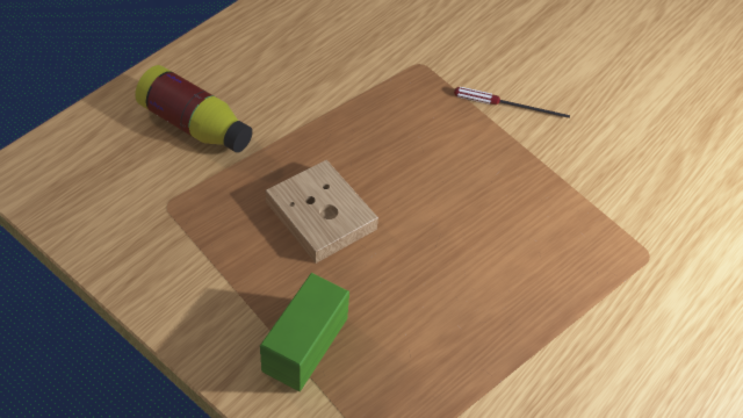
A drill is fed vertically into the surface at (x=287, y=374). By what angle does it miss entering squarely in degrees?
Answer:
90°
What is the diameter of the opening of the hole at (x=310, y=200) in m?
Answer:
0.01 m
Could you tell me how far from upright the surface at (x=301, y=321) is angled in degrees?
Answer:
90°
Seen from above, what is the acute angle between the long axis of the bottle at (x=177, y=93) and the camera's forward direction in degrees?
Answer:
60°
